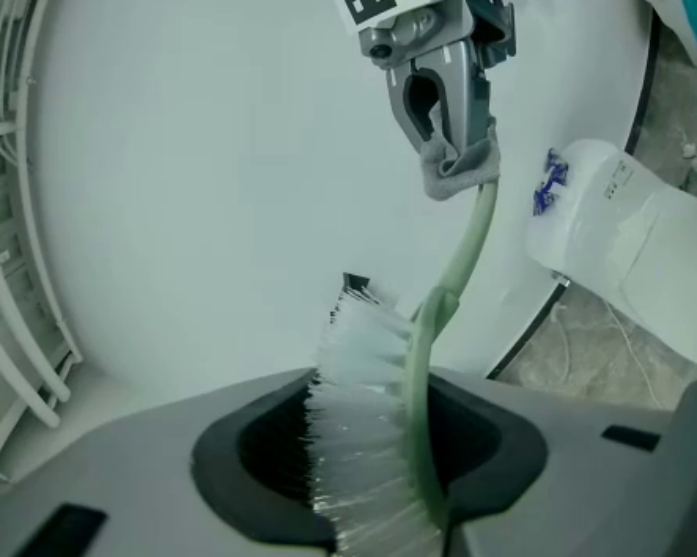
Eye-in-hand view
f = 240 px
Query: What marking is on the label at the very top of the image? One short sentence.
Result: It has a blocky black pattern on a white background.
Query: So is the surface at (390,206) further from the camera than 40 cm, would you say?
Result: Yes
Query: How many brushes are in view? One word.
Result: One
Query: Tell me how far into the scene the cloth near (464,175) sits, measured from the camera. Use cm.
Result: 15.3 cm
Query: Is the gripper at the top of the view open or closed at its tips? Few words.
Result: Closed, gripping grey fabric
